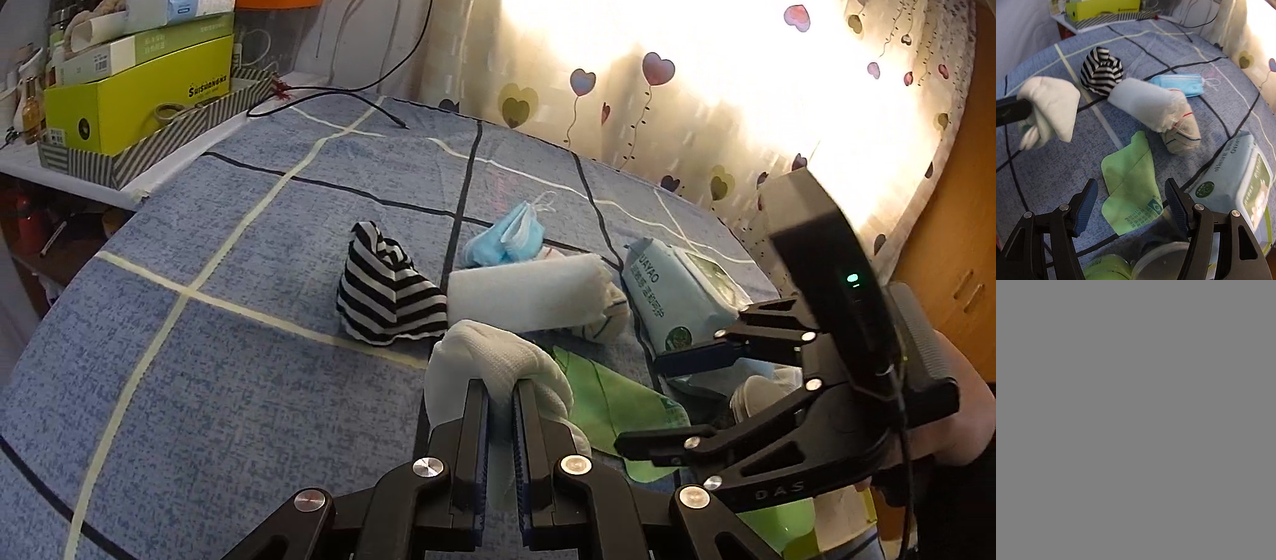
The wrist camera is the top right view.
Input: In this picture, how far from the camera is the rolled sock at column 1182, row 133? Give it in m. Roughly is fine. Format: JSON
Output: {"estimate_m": 0.13}
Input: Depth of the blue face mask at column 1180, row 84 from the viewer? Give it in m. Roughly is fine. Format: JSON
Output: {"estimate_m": 0.16}
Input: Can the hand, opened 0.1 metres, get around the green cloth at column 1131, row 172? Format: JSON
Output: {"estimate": true}
